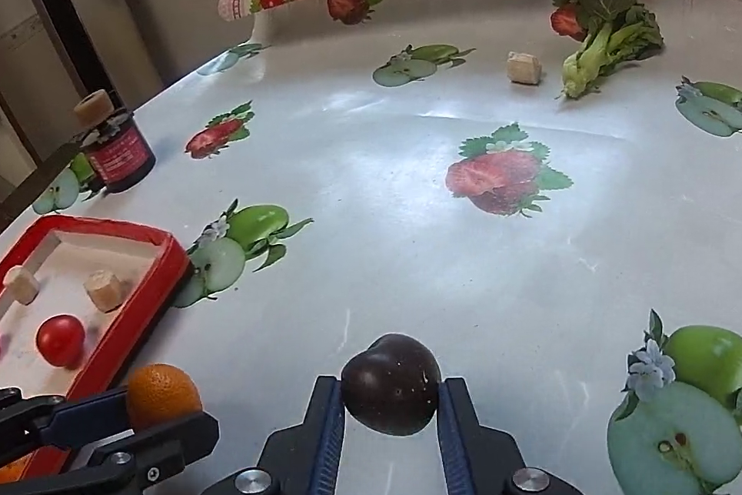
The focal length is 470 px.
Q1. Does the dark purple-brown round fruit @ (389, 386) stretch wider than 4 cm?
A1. Nope.

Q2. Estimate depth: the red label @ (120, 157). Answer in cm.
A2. 36.5 cm.

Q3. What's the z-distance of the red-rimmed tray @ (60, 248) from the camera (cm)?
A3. 34.1 cm.

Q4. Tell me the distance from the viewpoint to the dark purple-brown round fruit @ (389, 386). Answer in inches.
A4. 4.5 in.

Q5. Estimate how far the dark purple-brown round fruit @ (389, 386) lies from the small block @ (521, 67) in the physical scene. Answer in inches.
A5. 12.0 in.

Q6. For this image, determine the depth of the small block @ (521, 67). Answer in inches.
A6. 13.2 in.

